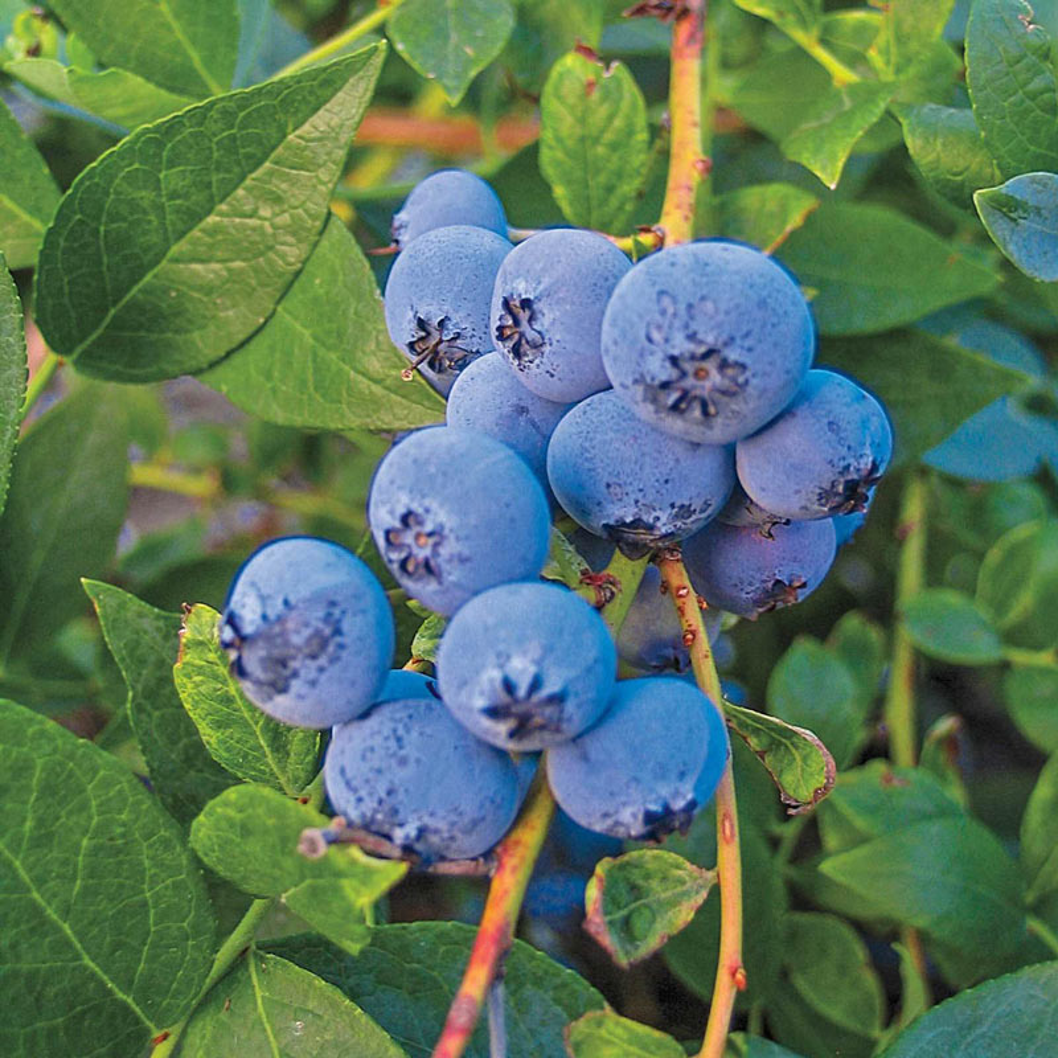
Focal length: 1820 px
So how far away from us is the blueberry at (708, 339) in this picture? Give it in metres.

Approx. 0.144 metres.

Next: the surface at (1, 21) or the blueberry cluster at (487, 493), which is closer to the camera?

The blueberry cluster at (487, 493).

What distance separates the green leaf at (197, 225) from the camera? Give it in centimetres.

Approx. 20.2 centimetres.

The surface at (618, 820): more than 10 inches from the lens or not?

No.

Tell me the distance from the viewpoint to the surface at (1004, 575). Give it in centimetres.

Approx. 25.7 centimetres.

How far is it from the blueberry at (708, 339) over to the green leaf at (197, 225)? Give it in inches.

Approx. 3.1 inches.

